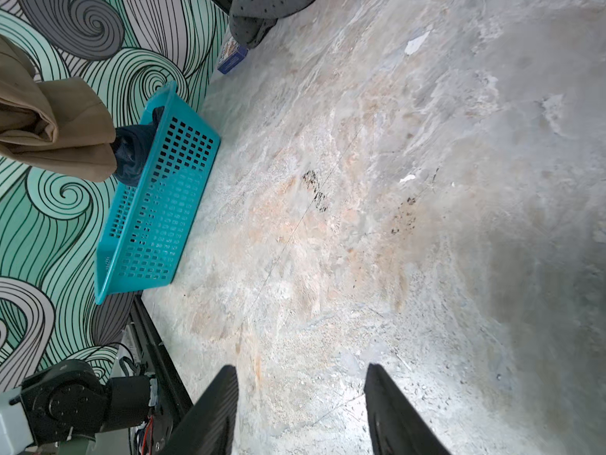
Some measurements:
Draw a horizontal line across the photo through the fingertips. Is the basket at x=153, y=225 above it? Yes.
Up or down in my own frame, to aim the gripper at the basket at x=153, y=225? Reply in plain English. In the gripper's frame, the vertical direction toward the basket at x=153, y=225 is down.
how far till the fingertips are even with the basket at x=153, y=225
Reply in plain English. Estimated 31.9 cm.
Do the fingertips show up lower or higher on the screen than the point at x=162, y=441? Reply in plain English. The fingertips are higher in the image.
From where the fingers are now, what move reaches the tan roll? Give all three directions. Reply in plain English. 29.3 cm left, 5.9 cm up and 25.1 cm forward from the fingertips.
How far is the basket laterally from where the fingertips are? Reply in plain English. It comes to 22.8 cm left.
